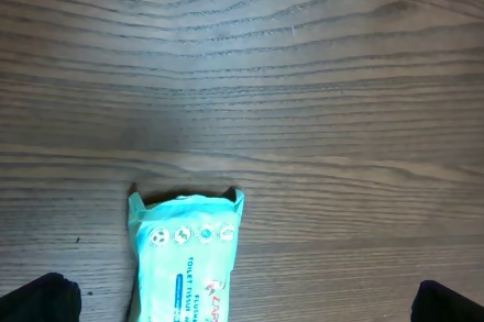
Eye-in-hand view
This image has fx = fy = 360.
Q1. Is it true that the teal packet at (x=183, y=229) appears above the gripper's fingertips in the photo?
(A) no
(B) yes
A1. B

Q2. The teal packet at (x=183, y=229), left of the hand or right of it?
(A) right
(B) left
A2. B

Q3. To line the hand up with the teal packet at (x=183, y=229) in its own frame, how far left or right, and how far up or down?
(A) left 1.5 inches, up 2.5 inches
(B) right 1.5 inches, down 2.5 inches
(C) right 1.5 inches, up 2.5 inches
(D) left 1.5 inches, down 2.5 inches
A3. D

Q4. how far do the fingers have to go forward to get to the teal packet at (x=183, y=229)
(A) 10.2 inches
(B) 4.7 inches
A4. B

